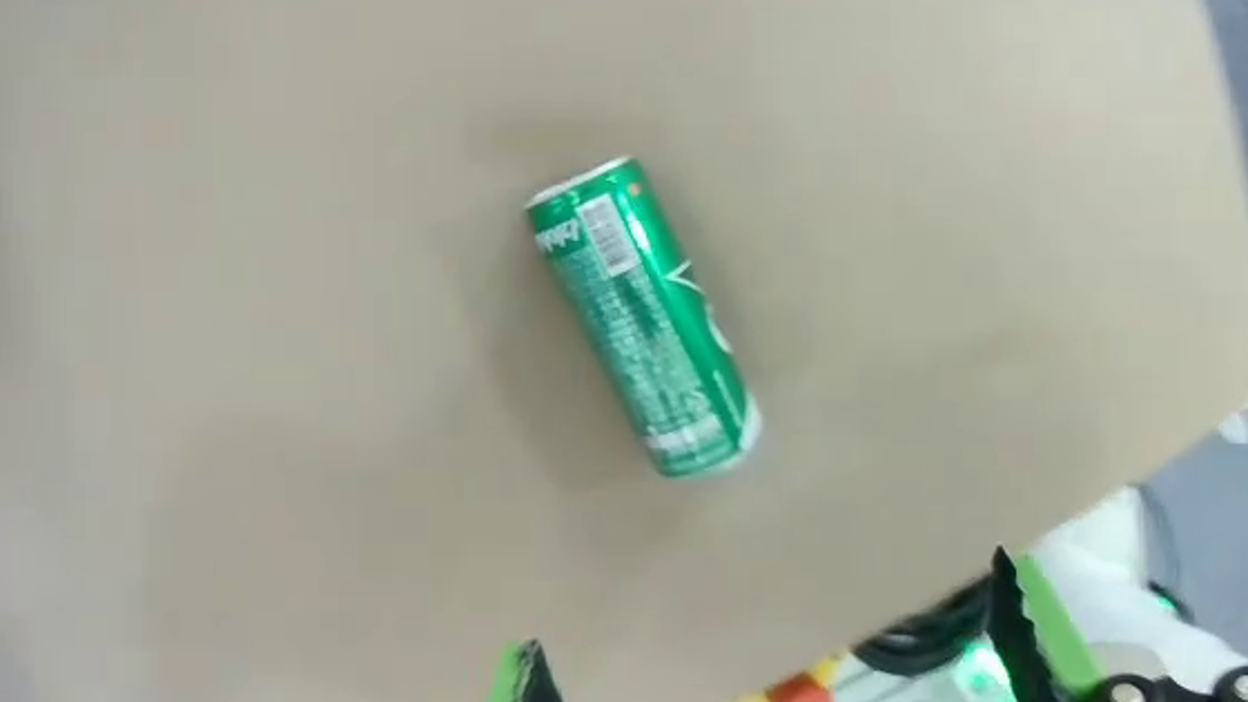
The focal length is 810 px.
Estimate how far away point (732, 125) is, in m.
0.353
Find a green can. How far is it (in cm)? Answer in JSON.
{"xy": [607, 239], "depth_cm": 29.7}
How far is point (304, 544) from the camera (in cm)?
32.8
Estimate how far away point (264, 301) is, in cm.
30.6
